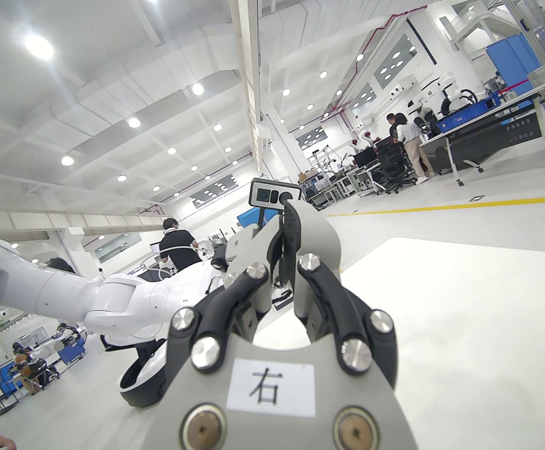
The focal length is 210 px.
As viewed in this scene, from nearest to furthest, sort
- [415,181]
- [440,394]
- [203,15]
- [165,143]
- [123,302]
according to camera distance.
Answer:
[440,394]
[123,302]
[203,15]
[415,181]
[165,143]

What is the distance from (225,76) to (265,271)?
5133 mm

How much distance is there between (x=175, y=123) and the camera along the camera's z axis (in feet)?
14.844

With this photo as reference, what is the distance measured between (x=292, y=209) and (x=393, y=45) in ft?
24.503

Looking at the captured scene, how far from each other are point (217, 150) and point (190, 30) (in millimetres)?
3534

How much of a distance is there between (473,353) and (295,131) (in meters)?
7.312

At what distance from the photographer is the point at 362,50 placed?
5.258m

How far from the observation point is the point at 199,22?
2873 mm

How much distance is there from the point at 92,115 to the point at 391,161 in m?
5.389

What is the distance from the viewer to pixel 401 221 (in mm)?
2625

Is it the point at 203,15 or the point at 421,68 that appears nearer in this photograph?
the point at 203,15

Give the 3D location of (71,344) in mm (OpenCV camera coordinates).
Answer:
(-4206, 2787, 3667)

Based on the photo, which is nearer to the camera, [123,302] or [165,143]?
[123,302]

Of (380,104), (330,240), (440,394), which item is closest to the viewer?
(330,240)

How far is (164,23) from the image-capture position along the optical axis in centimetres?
261.6

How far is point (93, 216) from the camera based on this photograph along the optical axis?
5441 millimetres

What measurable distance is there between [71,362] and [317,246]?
21.078 feet

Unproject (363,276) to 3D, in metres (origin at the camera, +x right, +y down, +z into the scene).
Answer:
(0.242, 0.179, 0.541)

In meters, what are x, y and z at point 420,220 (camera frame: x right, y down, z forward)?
(1.745, 0.118, 2.371)

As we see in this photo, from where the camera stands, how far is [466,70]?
4256 millimetres

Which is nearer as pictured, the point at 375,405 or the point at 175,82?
the point at 375,405

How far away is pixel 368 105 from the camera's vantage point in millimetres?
6505

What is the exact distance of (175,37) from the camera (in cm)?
282.2
